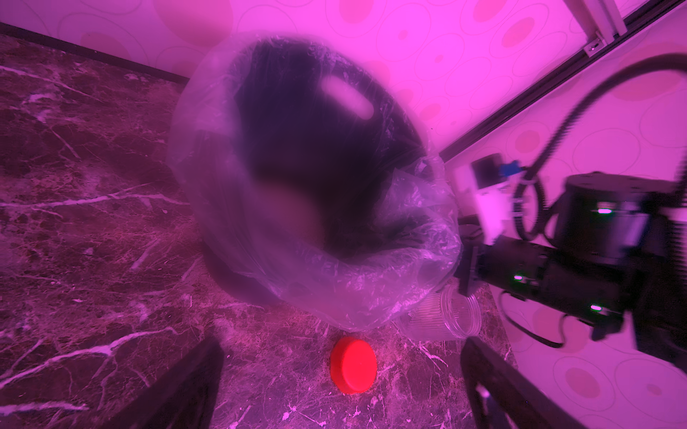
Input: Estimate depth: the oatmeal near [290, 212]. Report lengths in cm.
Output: 37.3
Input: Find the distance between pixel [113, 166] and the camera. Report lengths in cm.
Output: 31.3
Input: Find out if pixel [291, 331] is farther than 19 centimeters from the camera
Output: yep
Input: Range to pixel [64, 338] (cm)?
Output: 23.8
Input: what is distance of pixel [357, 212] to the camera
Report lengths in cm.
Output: 32.7
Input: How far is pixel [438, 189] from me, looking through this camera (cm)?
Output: 21.3
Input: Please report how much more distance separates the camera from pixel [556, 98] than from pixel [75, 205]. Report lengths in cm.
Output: 34.6
